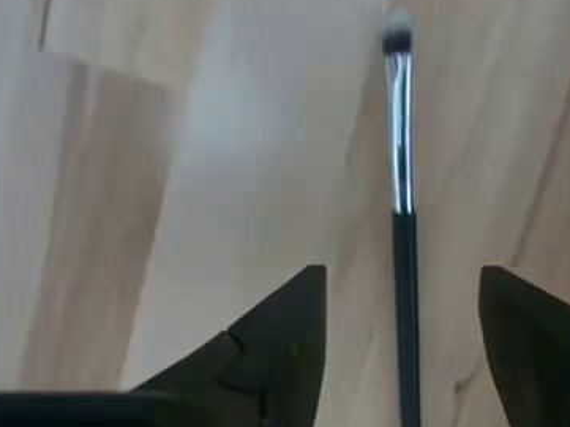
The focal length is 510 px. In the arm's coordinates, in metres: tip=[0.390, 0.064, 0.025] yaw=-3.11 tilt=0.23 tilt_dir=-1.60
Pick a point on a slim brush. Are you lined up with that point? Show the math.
Slim brush: pixel (401, 151)
Where the gripper would land: (396, 260)
Error right in the image ≈ 0.001 m
Error up in the image ≈ 0.029 m
Image right, in the arm's axes = (cos(yaw), sin(yaw)) = (cos(-3.11), sin(-3.11)) = (-1.000, -0.032)
Image up, in the arm's axes = (-sin(yaw), cos(yaw)) = (0.032, -1.000)
Move = error right · image right + error up · image up = 0.001 · (-1.000, -0.032) + 0.029 · (0.032, -1.000) = (0.000, -0.029) m
New position = tip + move = (0.390, 0.064) + (0.000, -0.029) = (0.390, 0.035) m
Length of the move = √(0.000² + (-0.029)²) = 0.029 m
Lined up (within 0.02 m)? 0.029 ≥ 0.02, so no
